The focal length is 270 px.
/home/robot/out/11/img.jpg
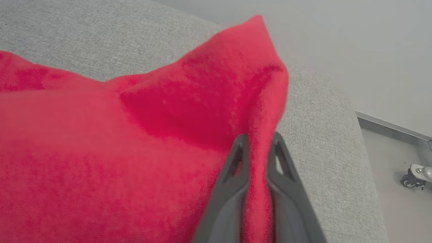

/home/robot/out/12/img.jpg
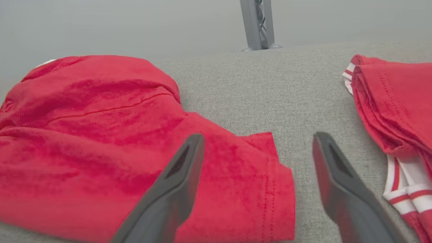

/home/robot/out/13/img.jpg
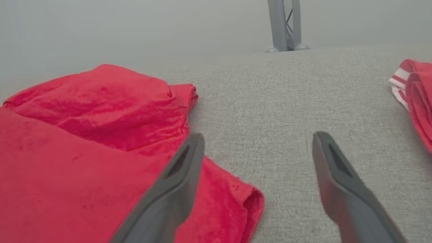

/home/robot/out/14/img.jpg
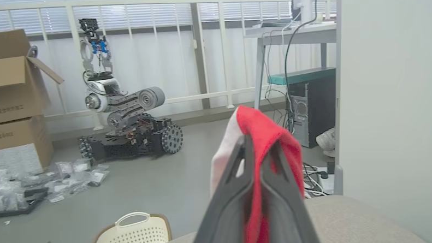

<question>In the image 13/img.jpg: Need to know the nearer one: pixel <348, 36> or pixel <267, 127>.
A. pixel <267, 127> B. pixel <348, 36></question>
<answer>A. pixel <267, 127></answer>
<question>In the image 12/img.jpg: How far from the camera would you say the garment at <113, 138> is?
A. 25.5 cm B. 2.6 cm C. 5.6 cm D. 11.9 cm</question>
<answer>A. 25.5 cm</answer>
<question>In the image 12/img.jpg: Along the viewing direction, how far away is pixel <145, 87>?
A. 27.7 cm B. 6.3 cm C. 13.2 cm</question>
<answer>A. 27.7 cm</answer>
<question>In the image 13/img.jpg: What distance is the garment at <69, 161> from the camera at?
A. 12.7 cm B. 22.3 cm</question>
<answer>B. 22.3 cm</answer>
